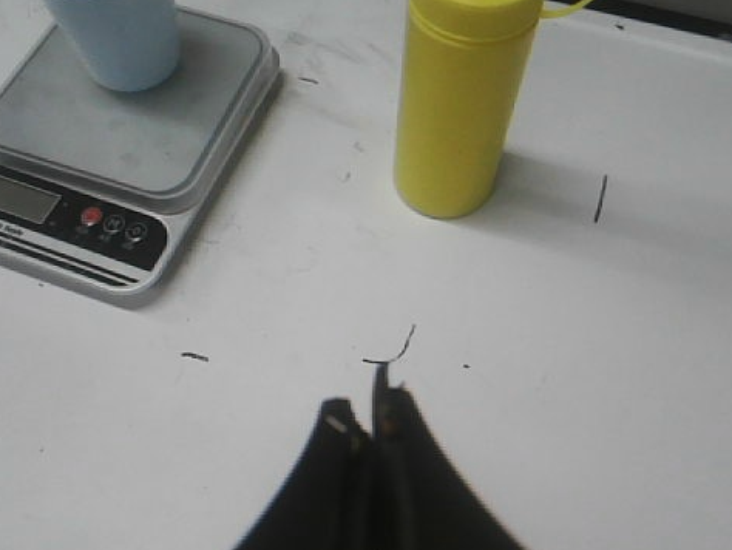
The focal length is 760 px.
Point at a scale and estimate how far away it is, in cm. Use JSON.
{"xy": [84, 183], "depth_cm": 43.9}
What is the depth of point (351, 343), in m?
0.42
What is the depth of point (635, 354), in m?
0.42
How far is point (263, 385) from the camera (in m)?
0.41
